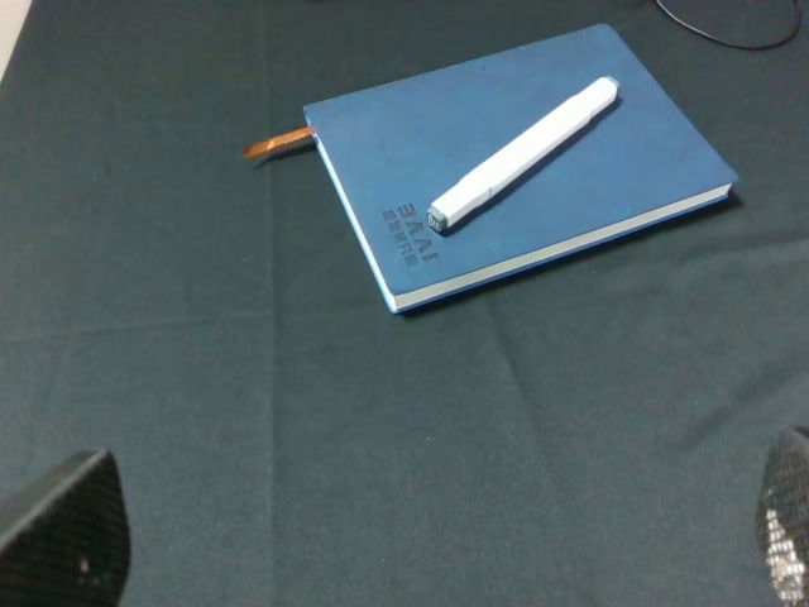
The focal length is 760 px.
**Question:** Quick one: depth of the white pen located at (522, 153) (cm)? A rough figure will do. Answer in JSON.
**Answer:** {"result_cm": 42}

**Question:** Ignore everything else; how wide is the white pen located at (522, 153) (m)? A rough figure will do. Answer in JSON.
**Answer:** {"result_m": 0.02}

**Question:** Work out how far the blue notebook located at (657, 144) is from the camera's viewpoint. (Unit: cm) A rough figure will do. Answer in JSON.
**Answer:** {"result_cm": 44}

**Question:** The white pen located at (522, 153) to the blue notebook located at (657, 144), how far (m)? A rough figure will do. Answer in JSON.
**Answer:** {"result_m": 0.08}

